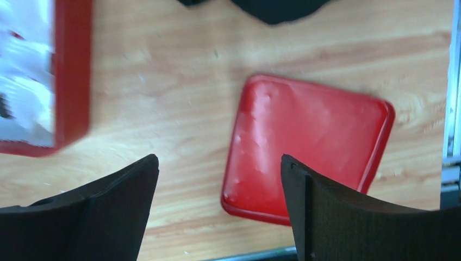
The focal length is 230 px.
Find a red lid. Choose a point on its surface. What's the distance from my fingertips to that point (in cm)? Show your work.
Where the fingertips would meet: at (219, 159), depth ≈ 14.9 cm
Red lid: at (324, 124), depth ≈ 28.8 cm
Ahead = object depth − fingertip depth = 28.8 − 14.9 = 13.9 cm
Right of the fingertips ≈ 12.4 cm
Down from the fingertips ≈ -2.5 cm
Straight-line distance = √(ahead² + right² + down²) = √(13.9² + 12.4² + (-2.5)²) = 18.8 cm
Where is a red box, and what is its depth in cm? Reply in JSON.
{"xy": [71, 62], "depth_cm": 23.0}
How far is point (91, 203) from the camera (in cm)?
7.5
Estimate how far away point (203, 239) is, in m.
0.33
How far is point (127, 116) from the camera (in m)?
0.28
